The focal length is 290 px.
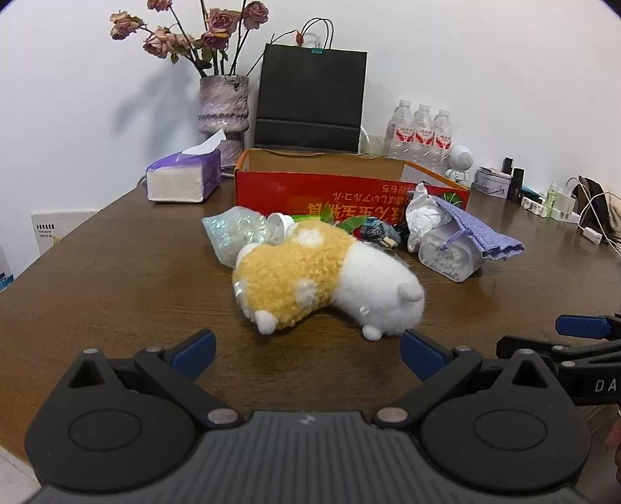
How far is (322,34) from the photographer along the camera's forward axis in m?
0.617

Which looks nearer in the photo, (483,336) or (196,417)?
(196,417)

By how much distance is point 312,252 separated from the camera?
196 mm

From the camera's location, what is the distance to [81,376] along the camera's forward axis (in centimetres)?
6.6

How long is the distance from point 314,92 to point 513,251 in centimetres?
56.6

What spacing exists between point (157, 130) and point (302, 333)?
2.653 feet

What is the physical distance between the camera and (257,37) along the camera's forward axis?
0.612 meters

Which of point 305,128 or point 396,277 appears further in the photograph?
point 305,128

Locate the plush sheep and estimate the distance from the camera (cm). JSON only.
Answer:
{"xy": [326, 277], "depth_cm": 19.6}

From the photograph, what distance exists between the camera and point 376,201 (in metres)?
0.362

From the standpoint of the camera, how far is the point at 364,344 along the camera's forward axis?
0.650 feet

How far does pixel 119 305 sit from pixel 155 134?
727mm

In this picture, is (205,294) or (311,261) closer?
(311,261)

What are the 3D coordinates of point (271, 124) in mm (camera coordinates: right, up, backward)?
(-89, 325, -635)

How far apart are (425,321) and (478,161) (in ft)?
2.741

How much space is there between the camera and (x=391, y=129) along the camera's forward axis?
2.403 feet

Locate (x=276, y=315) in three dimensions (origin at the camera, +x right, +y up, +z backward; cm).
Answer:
(-2.1, -3.5, -18.2)

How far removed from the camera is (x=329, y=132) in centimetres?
65.3
